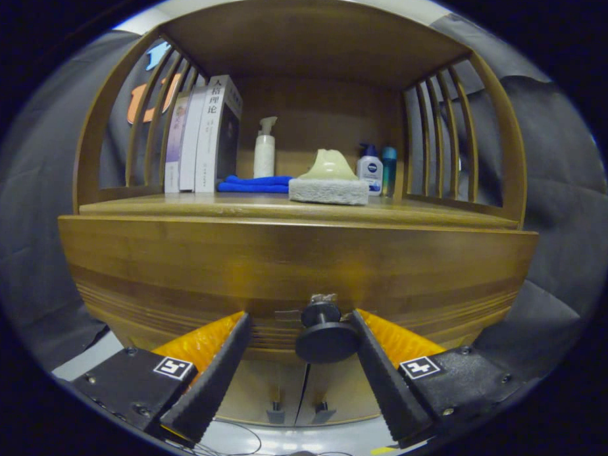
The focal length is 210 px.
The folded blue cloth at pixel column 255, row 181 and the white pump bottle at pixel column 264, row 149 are 13 cm apart.
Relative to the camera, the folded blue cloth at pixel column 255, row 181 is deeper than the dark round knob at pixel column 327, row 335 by 24 cm.
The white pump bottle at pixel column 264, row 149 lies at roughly 42 cm from the camera.
